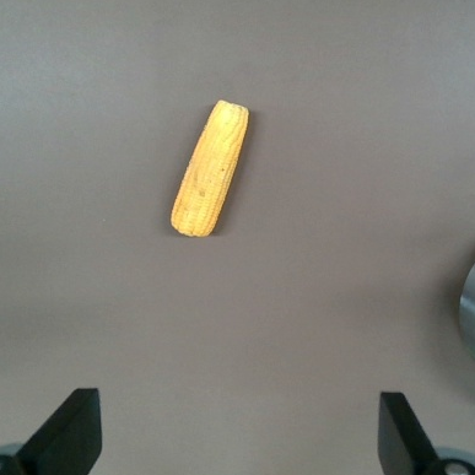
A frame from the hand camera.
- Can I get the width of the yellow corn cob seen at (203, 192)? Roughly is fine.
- I'd say 5 centimetres.
